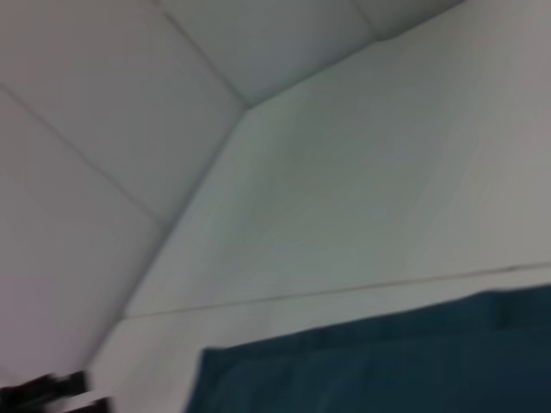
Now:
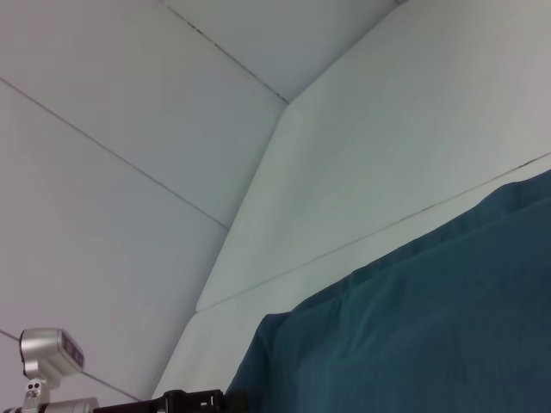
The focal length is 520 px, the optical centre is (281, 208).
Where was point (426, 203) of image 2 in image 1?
[400, 279]
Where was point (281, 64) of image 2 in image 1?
[250, 67]
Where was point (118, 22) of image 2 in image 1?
out of view
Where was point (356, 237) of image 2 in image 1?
[318, 292]
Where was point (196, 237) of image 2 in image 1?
[133, 236]
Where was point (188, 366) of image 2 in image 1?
[108, 383]
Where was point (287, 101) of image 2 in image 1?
[249, 105]
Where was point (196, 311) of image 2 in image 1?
[124, 317]
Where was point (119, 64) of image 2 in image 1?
[76, 34]
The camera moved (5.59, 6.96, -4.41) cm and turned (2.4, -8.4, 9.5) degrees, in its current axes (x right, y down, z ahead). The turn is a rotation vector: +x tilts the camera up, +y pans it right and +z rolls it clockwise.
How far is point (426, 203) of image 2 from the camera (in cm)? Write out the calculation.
In image 1: (400, 279)
Lens distortion: small
Corrected for the turn = (400, 279) rotated by (-2.4, 8.4, -9.5) degrees = (497, 277)
Parallax in y = 277 − 203 = 74 px
Pixels from centre = 277 − 208 = 69 px
Depth = (focal length × move down − pixels from centre × move ahead) ÷ parallax = (520 × 6.96 − 69 × (-4.41)) ÷ 74 = (3619.2 − (-304.29)) ÷ 74 = 3923.49 ÷ 74 = 53.0 cm
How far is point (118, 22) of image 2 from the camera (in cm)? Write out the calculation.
In image 1: out of view, so can't triangulate
Estimated depth ≈ 108.7 cm
